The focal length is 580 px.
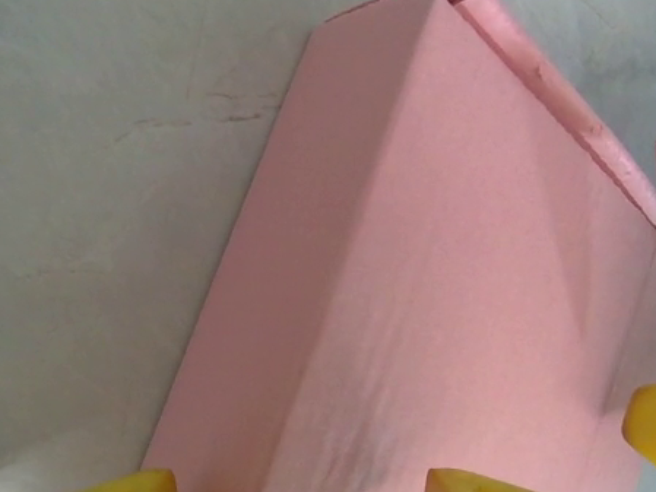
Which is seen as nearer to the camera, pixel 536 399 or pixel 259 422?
pixel 259 422

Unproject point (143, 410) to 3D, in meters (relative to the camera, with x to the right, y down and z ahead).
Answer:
(-0.037, 0.033, 0.111)

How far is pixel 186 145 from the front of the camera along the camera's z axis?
0.112 m

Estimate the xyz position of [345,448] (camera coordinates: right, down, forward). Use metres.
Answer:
(0.003, 0.032, 0.090)

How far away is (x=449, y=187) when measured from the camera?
0.328 ft

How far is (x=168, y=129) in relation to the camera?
11.0cm

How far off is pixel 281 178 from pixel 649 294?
9.9 centimetres

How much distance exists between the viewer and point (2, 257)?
0.305 ft

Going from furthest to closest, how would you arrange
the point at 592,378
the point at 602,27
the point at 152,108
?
the point at 602,27 → the point at 592,378 → the point at 152,108

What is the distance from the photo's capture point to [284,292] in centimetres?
9.4

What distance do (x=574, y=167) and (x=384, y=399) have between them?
0.219ft

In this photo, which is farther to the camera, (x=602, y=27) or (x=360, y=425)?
(x=602, y=27)

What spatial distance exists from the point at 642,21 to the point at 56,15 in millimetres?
207

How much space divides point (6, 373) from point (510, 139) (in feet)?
0.328

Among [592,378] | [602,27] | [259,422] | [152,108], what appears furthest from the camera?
[602,27]

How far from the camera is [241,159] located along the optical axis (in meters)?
0.120

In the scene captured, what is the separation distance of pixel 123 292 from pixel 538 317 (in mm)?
83

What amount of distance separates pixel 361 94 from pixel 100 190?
49mm

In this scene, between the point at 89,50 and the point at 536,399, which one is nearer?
the point at 89,50

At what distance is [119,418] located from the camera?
10.8 centimetres

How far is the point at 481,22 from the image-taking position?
100 millimetres

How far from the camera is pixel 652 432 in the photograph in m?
0.137

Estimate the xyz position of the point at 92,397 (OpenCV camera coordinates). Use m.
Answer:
(-0.045, 0.029, 0.105)
